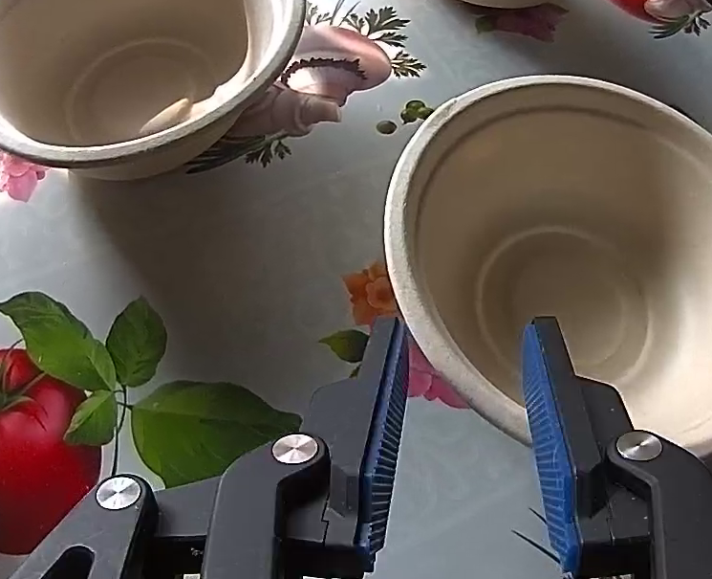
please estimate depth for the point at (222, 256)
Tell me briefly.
I'd say 19.7 centimetres.
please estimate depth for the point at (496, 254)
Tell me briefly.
I'd say 18.7 centimetres.
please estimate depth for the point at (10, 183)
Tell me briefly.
I'd say 20.4 centimetres.
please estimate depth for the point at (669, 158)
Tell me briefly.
I'd say 16.9 centimetres.
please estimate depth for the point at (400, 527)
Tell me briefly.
I'd say 16.0 centimetres.
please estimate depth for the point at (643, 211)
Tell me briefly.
I'd say 17.8 centimetres.
